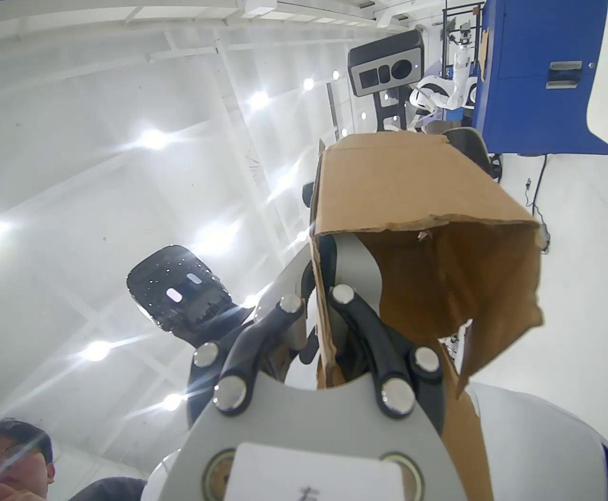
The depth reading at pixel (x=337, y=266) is 0.3ft.
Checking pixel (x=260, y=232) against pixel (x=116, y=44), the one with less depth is pixel (x=116, y=44).
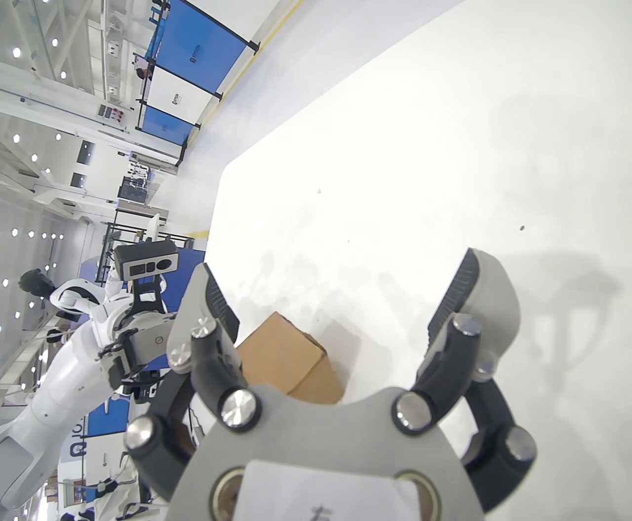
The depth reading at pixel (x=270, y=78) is 8.4ft.
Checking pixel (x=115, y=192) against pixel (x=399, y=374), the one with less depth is pixel (x=399, y=374).
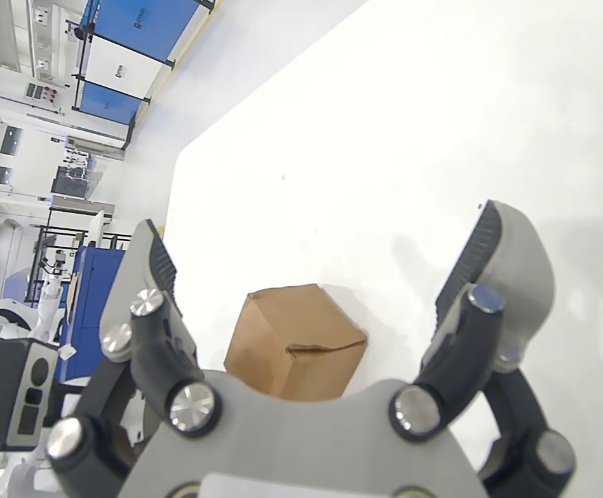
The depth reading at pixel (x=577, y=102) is 0.6ft.
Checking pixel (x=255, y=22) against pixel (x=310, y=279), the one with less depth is pixel (x=310, y=279).
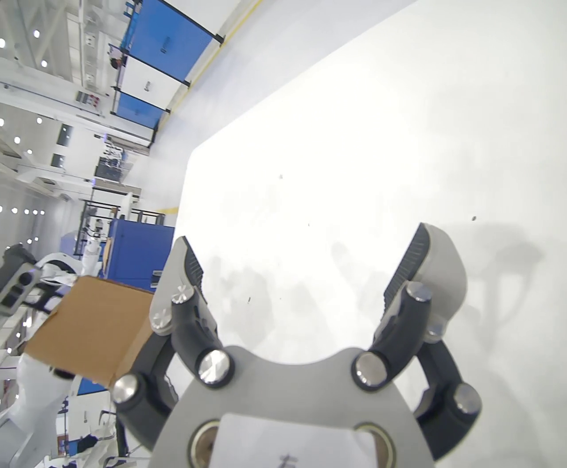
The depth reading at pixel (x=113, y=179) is 16.6ft.
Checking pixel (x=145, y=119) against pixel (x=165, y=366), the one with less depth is pixel (x=165, y=366).
